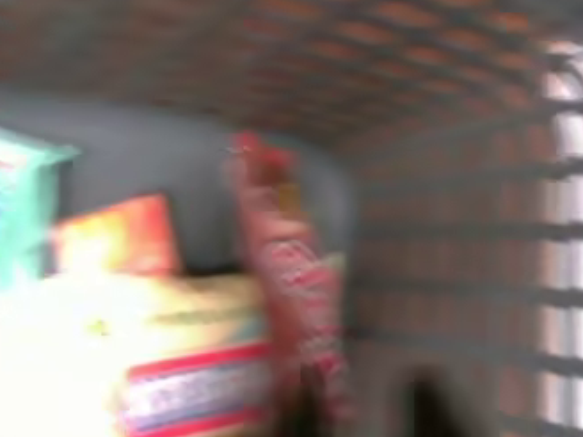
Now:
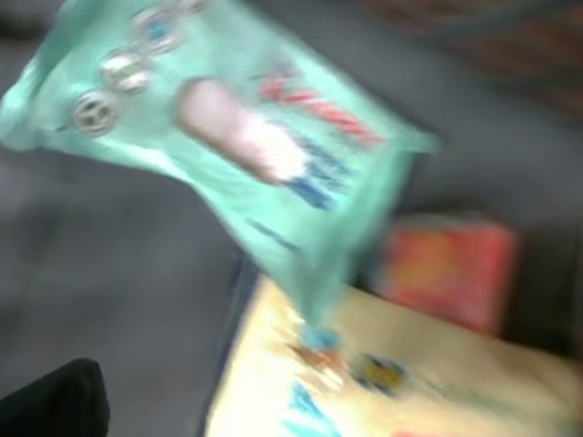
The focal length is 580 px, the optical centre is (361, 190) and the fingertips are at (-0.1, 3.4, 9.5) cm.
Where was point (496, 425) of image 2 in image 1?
[200, 333]
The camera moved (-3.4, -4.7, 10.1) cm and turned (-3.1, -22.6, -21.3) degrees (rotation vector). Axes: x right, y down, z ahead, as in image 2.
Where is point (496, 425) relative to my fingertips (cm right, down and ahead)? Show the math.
In image 1: (200, 333)
Lens distortion: small
Corrected for the turn = (200, 333) rotated by (3.1, 22.6, 21.3) degrees = (395, 272)
Parallax in y = 272 - 425 = -153 px
Pixels from centre = 272 - 190 = 82 px
Depth = (focal length · move down - pixels from centre · move ahead) / parallax = (580 · (-4.7) - 82 · 10.1) / (-153) = (-2726 - 828.2) / (-153) = -3554.2 / (-153) = 23.2 cm
Right of the camera = (x - centre x) · depth / focal length = (496 - 361) · 23.2 / 580 = 5.4 cm
Down from the camera = (y - centre y) · depth / focal length = (425 - 190) · 23.2 / 580 = 9.4 cm
From the fingertips = (right, down, depth) - fingertips = (5.4, 9.4, 23.2) - (-0.1, 3.4, 9.5) = (5.5, 6.0, 13.7) cm
Between the fingers? no
